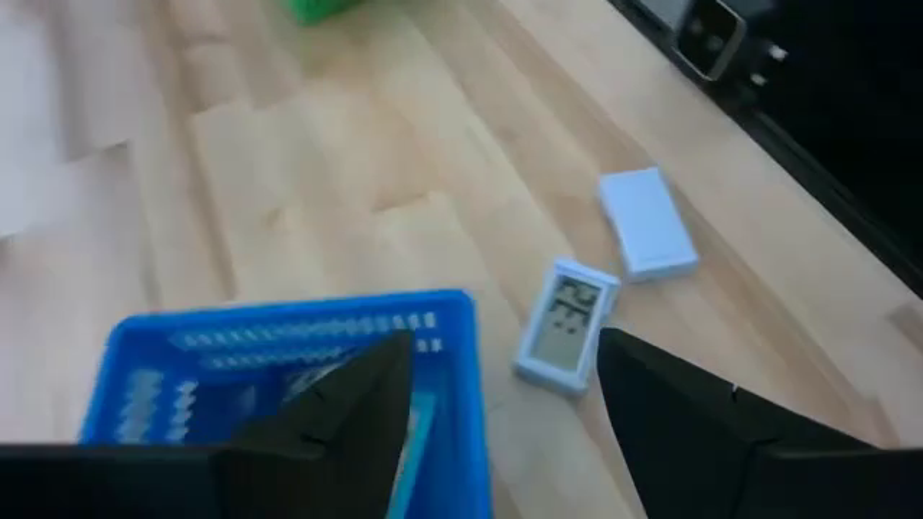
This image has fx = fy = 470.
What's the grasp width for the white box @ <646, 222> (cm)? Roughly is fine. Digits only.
4
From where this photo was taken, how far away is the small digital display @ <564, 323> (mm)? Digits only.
228
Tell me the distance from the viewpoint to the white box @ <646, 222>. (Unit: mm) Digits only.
246
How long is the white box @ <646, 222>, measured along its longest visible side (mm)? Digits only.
62
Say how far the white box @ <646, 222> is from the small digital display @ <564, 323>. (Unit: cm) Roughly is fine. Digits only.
7
